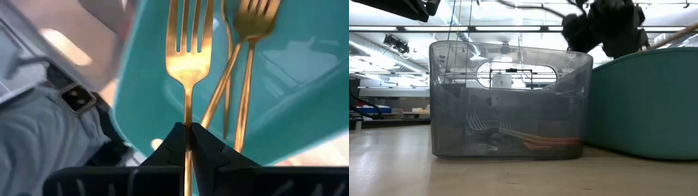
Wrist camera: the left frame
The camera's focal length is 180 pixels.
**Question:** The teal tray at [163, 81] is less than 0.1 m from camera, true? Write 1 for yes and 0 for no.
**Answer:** 0

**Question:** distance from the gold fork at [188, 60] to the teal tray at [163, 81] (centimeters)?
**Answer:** 10.8 cm.

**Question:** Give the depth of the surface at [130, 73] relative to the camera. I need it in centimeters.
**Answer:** 14.9 cm.

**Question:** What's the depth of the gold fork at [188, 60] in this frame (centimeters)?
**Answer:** 10.5 cm.

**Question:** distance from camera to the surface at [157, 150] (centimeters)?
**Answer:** 7.0 cm.

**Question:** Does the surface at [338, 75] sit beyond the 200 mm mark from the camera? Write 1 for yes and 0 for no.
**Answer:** 0

